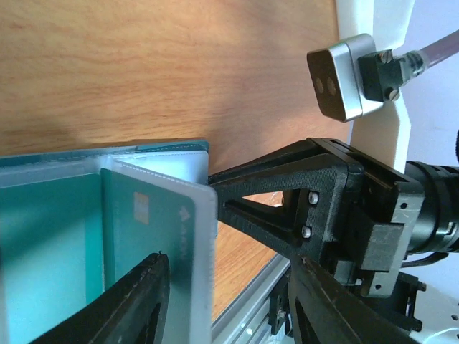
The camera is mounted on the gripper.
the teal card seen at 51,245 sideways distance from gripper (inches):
left 2.7
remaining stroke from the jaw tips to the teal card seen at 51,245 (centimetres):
1.1
